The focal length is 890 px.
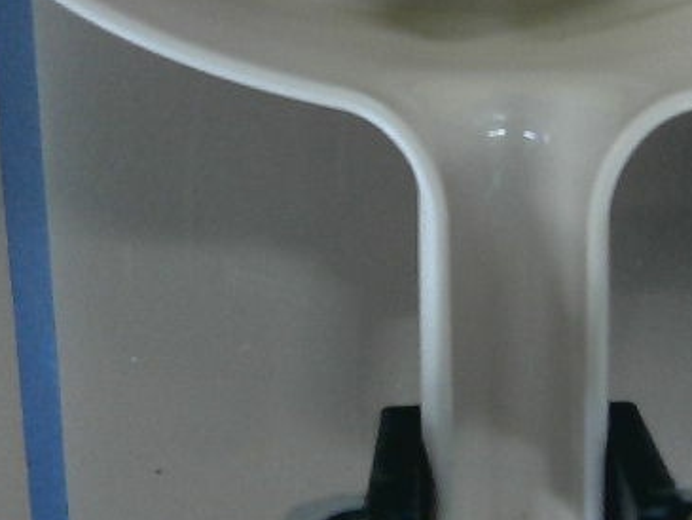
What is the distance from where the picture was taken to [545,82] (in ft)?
0.493

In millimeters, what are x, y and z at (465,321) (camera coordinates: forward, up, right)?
(150, -11, 20)

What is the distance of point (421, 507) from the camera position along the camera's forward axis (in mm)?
145

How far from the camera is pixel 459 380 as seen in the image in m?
0.150

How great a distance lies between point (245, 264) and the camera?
221 mm

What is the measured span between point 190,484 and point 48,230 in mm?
76

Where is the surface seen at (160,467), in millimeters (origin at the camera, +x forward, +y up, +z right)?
(241, -54, -48)

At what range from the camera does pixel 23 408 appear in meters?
0.238

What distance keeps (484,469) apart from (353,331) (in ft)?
0.258

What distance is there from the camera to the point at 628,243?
0.696 ft

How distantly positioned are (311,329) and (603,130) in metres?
0.104

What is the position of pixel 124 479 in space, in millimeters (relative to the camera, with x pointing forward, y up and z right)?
(243, -57, -58)

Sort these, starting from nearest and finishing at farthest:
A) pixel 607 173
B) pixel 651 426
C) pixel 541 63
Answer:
1. pixel 607 173
2. pixel 541 63
3. pixel 651 426

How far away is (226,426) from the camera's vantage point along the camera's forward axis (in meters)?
0.236

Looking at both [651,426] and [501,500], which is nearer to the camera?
[501,500]

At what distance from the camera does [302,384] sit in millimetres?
230

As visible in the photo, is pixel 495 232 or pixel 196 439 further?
pixel 196 439

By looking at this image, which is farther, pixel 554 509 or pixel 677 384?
pixel 677 384

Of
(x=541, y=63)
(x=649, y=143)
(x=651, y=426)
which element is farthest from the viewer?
(x=651, y=426)

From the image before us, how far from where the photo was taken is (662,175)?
8.11 inches

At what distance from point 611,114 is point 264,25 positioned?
0.240 feet

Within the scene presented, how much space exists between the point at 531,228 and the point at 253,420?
0.112 metres

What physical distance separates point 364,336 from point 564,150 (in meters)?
0.092
